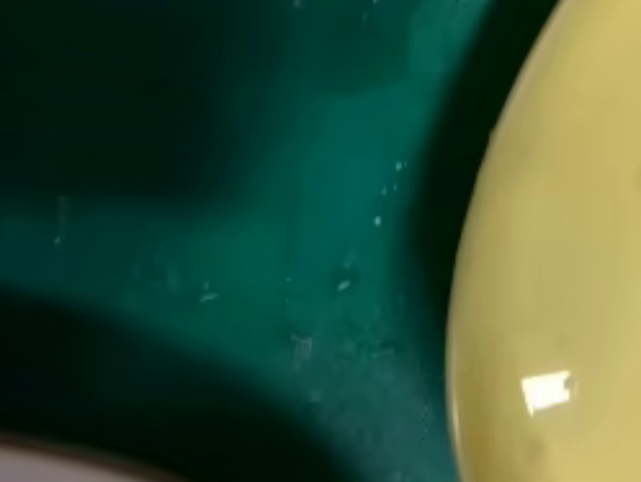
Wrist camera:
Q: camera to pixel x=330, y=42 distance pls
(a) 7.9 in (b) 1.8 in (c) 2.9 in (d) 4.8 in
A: d
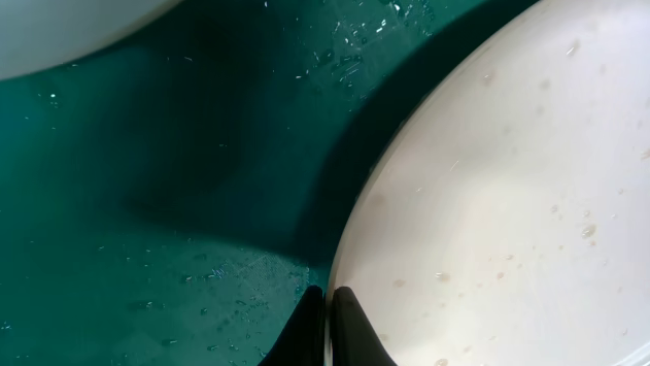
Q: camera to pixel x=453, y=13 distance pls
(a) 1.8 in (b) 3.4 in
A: b
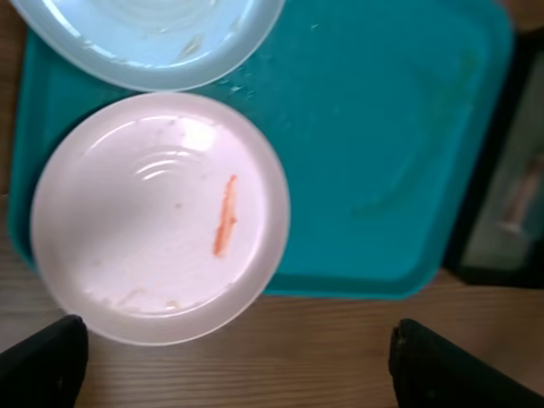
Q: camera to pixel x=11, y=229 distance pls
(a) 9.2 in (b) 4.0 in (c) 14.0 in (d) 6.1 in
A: a
